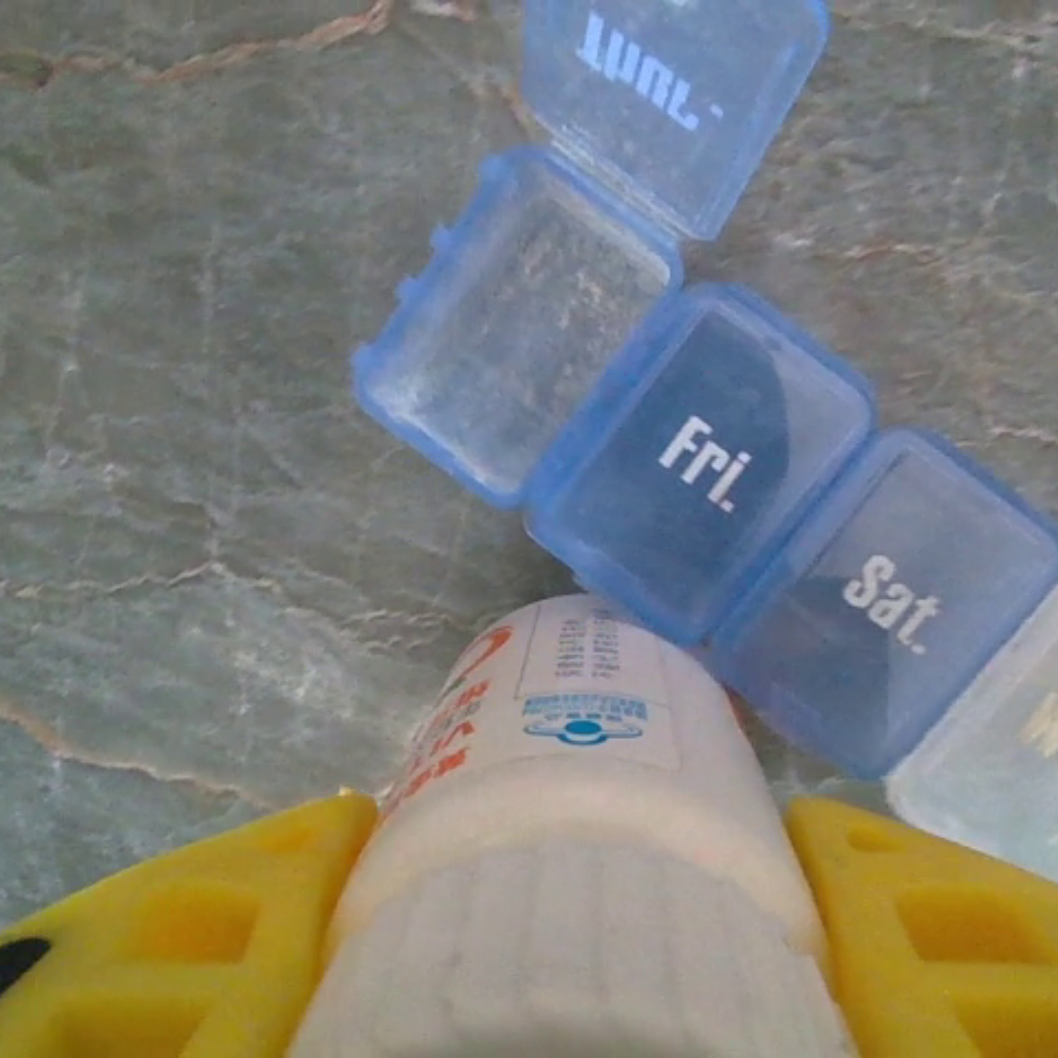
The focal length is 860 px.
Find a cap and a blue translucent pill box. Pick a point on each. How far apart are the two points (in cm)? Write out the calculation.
Cap: pixel (558, 948), depth ≈ 5.6 cm
Blue translucent pill box: pixel (682, 441), depth ≈ 10.6 cm
Offset across the image ≈ 4.0 cm
Depth offset = 10.6 - 5.6 = 5.0 cm
Total distance = sqrt(offset across the image^2 + depth offset^2) = sqrt(4.0^2 + 5.0^2) = 6.4 cm
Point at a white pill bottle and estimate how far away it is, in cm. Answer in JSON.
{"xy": [578, 887], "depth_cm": 6.2}
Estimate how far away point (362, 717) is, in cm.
13.8
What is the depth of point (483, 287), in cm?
11.2
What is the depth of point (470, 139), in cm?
12.4
